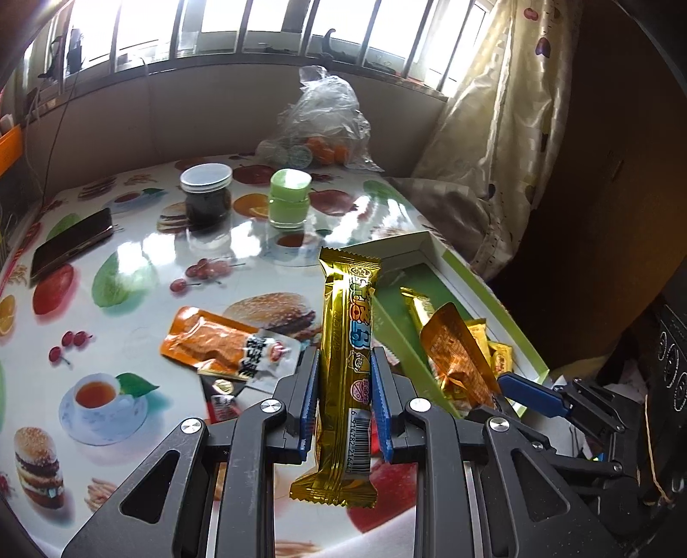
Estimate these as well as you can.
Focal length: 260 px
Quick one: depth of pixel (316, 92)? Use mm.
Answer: around 357 mm
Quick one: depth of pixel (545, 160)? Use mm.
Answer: around 470 mm
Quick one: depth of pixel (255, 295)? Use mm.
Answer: around 253 mm
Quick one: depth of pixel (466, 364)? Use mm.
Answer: around 149 mm
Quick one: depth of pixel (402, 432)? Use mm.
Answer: around 71 mm
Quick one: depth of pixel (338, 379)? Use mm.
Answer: around 104 mm
